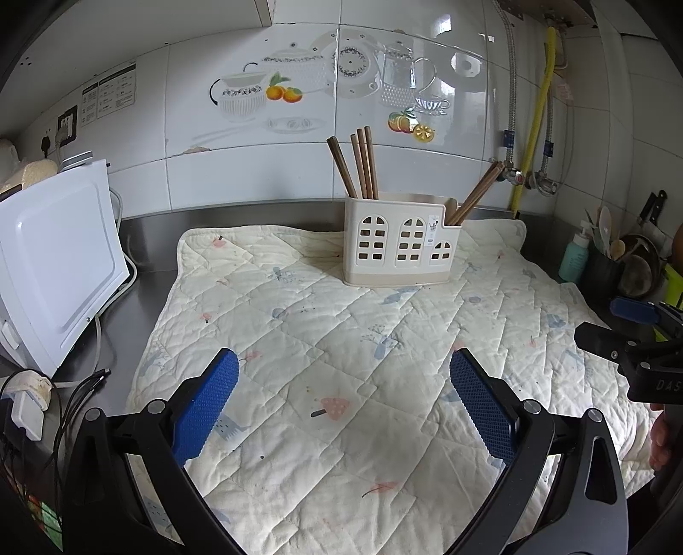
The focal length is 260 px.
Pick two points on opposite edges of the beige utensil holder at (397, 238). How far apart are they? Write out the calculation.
Real span ≈ 15.6 cm
Edges: (400, 286), (403, 194)
Apparent span = √((403 − 400)² + (286 − 194)²) = 92 px
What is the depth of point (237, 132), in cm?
39.3
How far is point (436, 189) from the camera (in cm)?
51.1
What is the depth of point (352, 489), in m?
0.155
